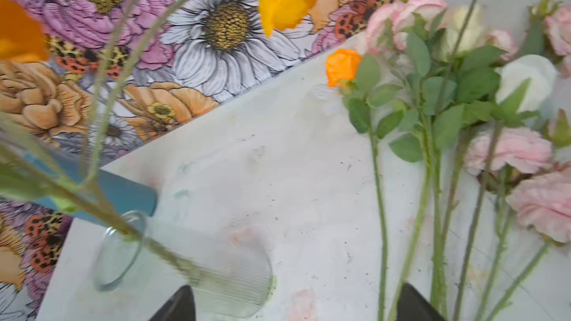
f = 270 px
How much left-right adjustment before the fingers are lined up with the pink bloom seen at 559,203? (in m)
Right 0.222m
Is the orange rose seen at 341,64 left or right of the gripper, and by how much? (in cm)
Right 7.2cm
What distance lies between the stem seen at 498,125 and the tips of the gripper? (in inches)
Around 11.6in
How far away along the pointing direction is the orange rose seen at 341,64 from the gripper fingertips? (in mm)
Around 392mm
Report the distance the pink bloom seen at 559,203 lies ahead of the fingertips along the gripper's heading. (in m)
Around 0.121m
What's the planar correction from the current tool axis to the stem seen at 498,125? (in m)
Right 0.214m, then down 0.023m
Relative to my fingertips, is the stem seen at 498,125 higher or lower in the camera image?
Higher
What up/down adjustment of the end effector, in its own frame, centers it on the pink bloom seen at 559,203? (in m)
Down 0.056m
